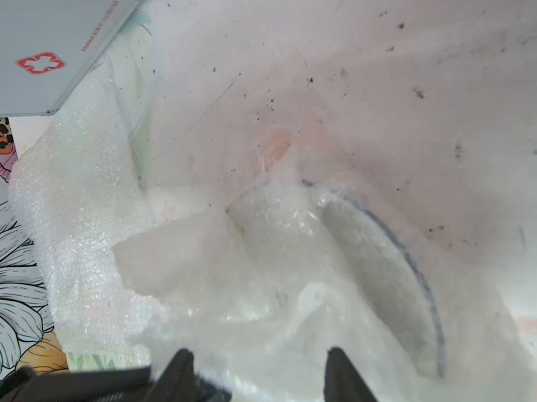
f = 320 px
Input: how much left or right till im lined up with the bubble wrap located at (77, 201)
Answer in a sentence.
Output: For the fingers to line up with the bubble wrap located at (77, 201), the hand should shift 23.3 cm to the left.
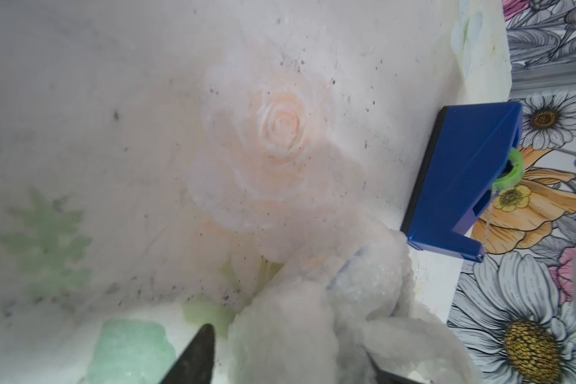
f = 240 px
Input: how much left or right till im lined up with the green tape roll located at (506, 182)
Answer in a sentence.
Output: For the fingers to line up with the green tape roll located at (506, 182), the hand should shift 21.9 cm to the right.
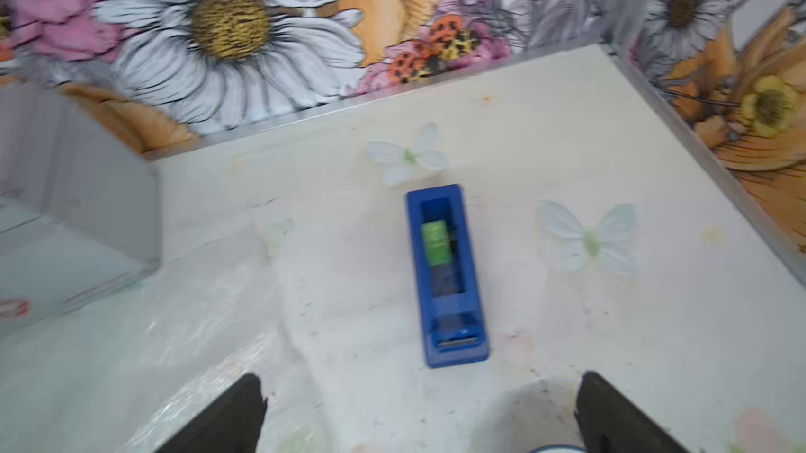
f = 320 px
Input: how much left or right till im lined up with the blue tape dispenser located at (454, 339)
Answer in a sentence.
Output: For the fingers to line up with the blue tape dispenser located at (454, 339), the hand should shift 2.8 cm to the right.
